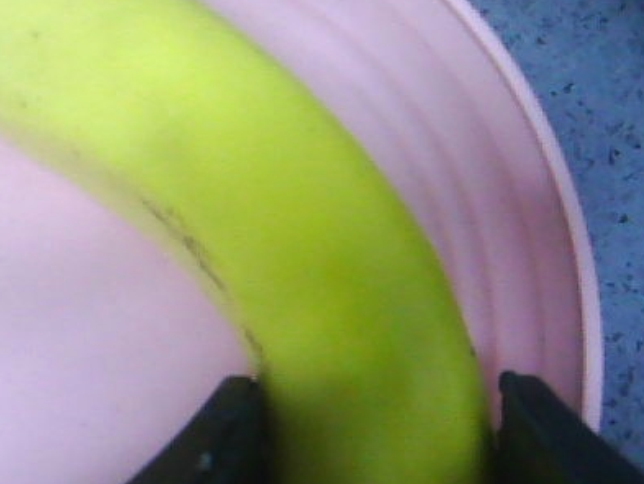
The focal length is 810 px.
**Estimate the camera's range to the banana at (x=264, y=232).
A) 3.5 cm
B) 11.0 cm
C) 6.2 cm
D) 19.3 cm**
B

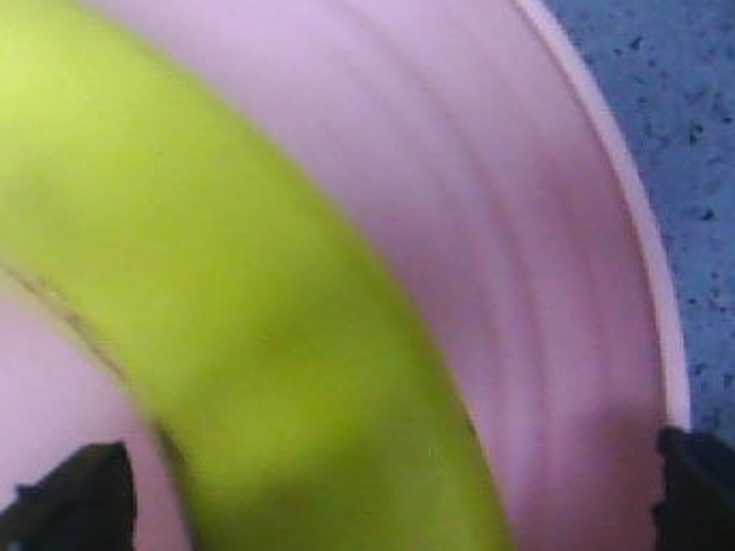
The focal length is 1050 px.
**Estimate the camera's range to the banana at (x=247, y=331).
A) 22.7 cm
B) 43.6 cm
C) 11.8 cm**
C

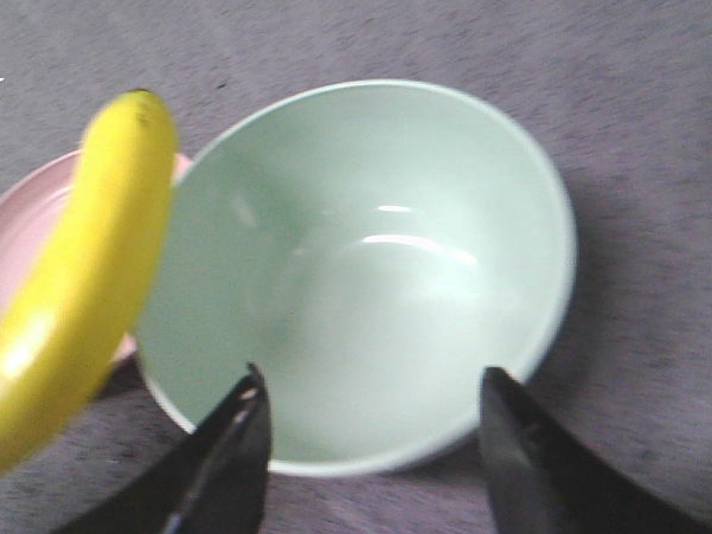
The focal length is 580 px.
**Estimate the camera's range to the banana at (x=76, y=277).
A) 9.7 cm
B) 42.9 cm
C) 90.3 cm
D) 20.4 cm**
D

